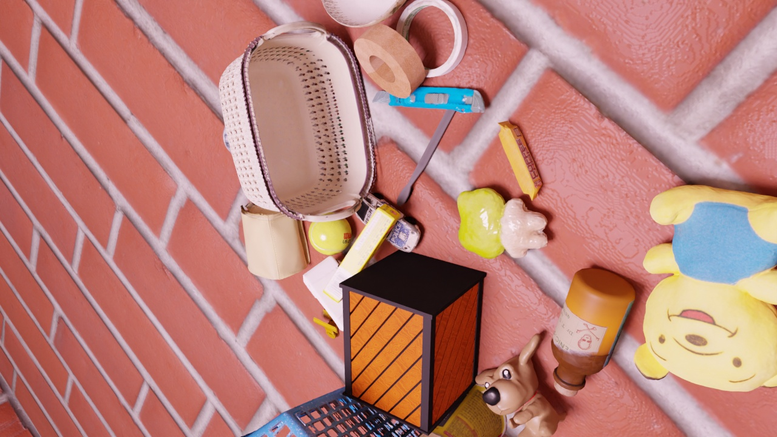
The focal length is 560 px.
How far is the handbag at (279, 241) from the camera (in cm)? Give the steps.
Opposite edges: (274, 211), (274, 280)
Actual size parallel to the image plane ≈ 11.4 cm
Apparent size = 280 − 211 = 69 px
Depth = focal length × actual size ÷ apparent size = 560 × 11.4 ÷ 69 = 92.5 cm
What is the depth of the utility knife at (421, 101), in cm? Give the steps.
Opposite edges: (375, 95), (484, 101)
Actual size parallel to the image plane ≈ 13.9 cm
Apparent size = √((484 − 375)² + (101 − 95)²) = 109 px
Depth = focal length × actual size ÷ apparent size = 560 × 13.9 ÷ 109 = 71.4 cm
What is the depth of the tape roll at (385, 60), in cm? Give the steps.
Opposite edges: (363, 33), (416, 88)
Actual size parallel to the image plane ≈ 9.5 cm
Apparent size = √((416 − 363)² + (88 − 33)²) = 76 px
Depth = focal length × actual size ÷ apparent size = 560 × 9.5 ÷ 76 = 70.0 cm
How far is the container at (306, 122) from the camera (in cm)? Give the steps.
Opposite edges: (296, 22), (296, 219)
Actual size parallel to the image plane ≈ 26.9 cm
Apparent size = 219 − 22 = 197 px
Depth = focal length × actual size ÷ apparent size = 560 × 26.9 ÷ 197 = 76.5 cm
